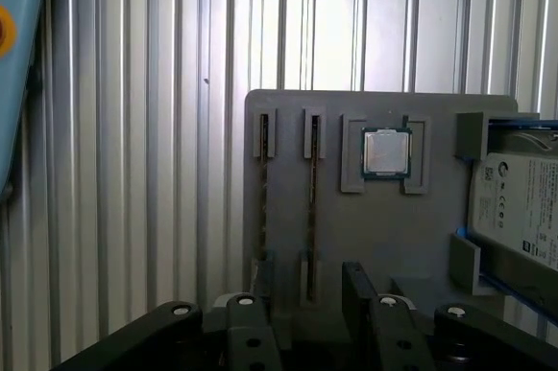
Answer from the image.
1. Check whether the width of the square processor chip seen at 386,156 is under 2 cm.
No.
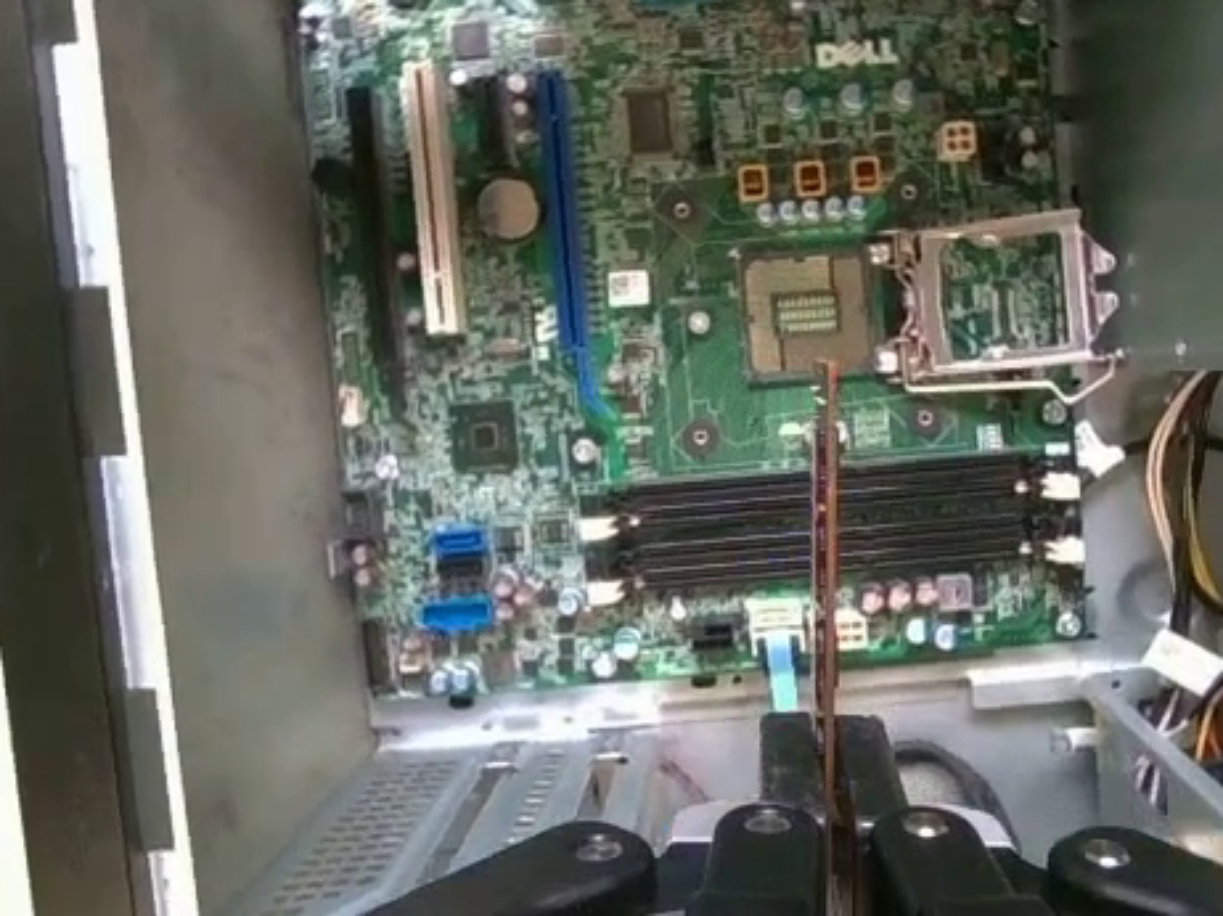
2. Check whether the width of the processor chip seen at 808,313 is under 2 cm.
No.
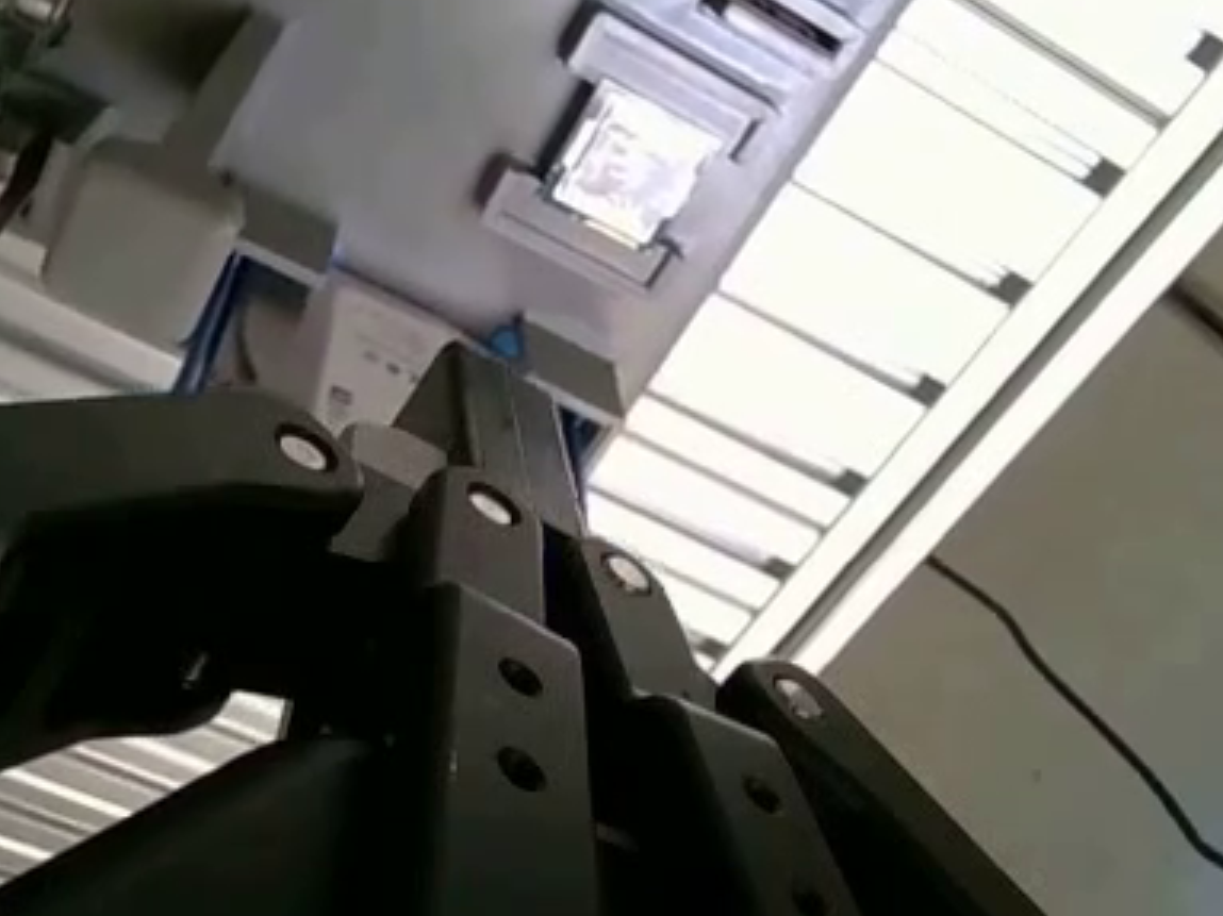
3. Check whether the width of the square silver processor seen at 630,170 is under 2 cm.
No.
